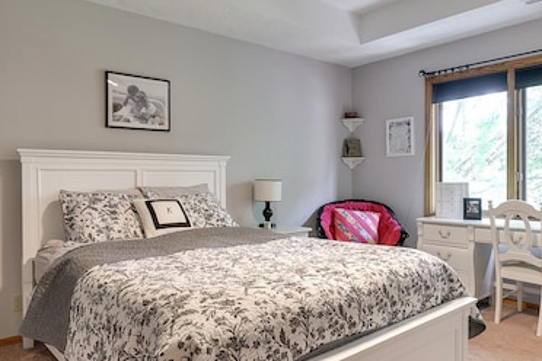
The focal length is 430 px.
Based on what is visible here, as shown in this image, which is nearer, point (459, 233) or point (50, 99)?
point (50, 99)

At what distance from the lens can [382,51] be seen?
456 cm

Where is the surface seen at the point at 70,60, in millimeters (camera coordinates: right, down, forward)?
(-1470, -881, 3107)

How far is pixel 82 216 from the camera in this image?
2747mm

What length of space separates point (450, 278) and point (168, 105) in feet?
8.22

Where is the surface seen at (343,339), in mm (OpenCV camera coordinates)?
(276, 616, 1688)

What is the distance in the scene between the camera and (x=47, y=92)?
301 cm

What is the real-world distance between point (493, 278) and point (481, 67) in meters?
1.93

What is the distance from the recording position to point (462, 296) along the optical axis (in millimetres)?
2341

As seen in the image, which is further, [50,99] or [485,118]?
[485,118]

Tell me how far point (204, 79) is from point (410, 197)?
248 centimetres

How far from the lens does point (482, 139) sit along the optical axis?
4.22 metres

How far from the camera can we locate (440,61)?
4.38 metres

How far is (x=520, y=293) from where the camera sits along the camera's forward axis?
3647mm

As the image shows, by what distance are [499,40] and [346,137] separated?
72.5 inches

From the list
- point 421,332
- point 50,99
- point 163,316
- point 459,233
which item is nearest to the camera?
point 163,316

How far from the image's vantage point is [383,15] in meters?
4.04

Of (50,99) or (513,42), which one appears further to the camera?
(513,42)

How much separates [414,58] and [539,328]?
2782 millimetres

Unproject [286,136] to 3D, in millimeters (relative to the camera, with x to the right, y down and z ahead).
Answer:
(154, -468, 4542)

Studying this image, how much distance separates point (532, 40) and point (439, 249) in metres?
1.96

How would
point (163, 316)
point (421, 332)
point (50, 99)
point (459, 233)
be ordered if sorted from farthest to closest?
point (459, 233), point (50, 99), point (421, 332), point (163, 316)

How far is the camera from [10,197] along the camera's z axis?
2.88m
